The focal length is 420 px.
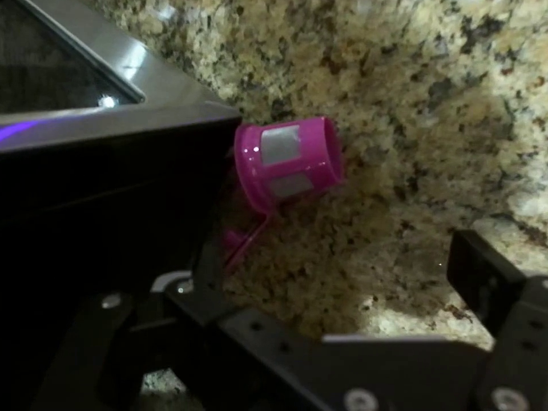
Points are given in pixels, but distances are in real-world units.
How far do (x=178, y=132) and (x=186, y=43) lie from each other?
0.11 m

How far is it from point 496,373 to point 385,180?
155 mm

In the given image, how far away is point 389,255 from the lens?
0.769ft

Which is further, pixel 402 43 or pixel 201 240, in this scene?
pixel 201 240

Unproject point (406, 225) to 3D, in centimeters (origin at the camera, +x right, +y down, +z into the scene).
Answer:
(7.0, 1.1, 22.5)

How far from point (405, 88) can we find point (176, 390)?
0.30 metres

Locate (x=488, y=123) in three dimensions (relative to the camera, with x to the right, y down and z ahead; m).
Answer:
(0.097, -0.037, 0.194)

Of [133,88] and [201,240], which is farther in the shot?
[201,240]

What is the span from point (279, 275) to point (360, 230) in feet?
0.22

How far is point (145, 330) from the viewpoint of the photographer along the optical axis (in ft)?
0.36

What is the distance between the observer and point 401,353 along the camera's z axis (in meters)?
0.09

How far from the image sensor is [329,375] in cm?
7.5

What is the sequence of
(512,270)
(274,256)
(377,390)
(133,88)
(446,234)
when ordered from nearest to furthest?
1. (377,390)
2. (512,270)
3. (133,88)
4. (446,234)
5. (274,256)

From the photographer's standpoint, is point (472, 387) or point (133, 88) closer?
point (472, 387)

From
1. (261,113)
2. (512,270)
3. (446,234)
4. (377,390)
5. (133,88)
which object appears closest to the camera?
(377,390)

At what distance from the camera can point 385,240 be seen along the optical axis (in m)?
0.23

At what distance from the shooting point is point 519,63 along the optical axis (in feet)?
0.60

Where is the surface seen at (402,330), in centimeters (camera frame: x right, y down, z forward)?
(7.3, 7.2, 24.2)

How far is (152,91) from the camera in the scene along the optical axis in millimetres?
193

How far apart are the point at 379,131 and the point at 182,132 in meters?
0.10

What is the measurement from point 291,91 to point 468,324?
15.7 cm

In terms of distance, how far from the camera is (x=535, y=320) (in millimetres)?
96

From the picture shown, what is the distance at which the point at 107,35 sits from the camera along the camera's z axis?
0.23 m
